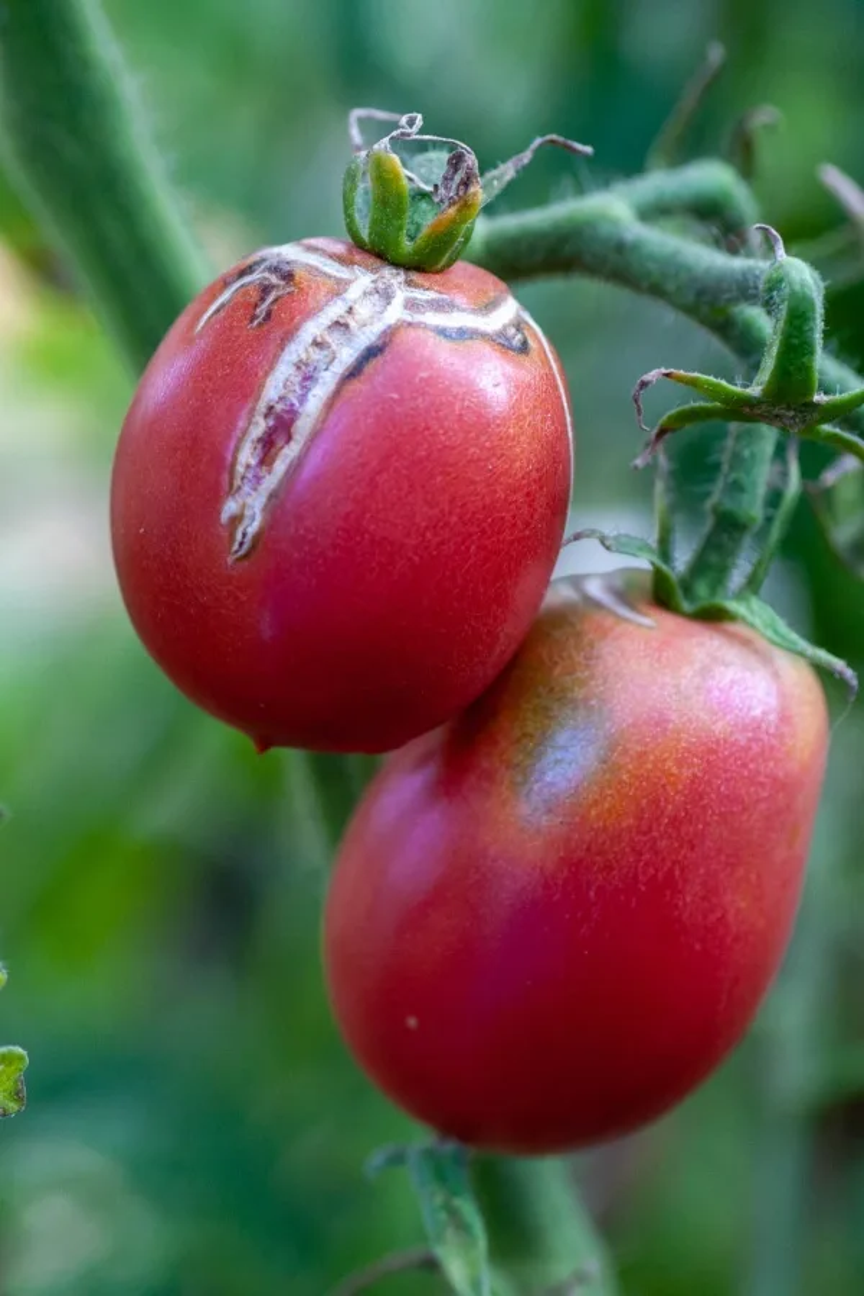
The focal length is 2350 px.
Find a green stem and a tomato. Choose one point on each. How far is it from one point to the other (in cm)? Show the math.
Green stem: at (732, 511), depth ≈ 30.1 cm
Tomato: at (579, 876), depth ≈ 28.6 cm
Offset across the image ≈ 5.0 cm
Depth offset = 30.1 − 28.6 = 1.5 cm
Straight-line distance = √(offset across the image² + depth offset²) = √(5.0² + 1.5²) = 5.2 cm
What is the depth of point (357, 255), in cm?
26.7
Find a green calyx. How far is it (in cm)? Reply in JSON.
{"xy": [421, 192], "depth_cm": 27.1}
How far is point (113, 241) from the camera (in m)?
0.334
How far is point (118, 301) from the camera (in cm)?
33.8
